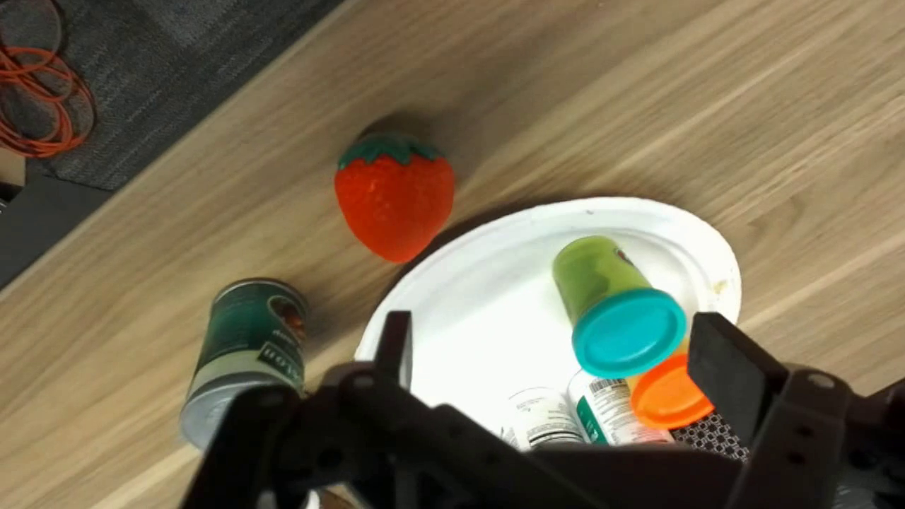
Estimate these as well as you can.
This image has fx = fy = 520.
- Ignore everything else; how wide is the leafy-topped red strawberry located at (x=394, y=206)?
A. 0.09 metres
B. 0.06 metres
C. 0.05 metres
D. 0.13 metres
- C
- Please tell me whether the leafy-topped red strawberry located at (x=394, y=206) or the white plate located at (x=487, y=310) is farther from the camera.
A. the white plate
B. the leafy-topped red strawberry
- A
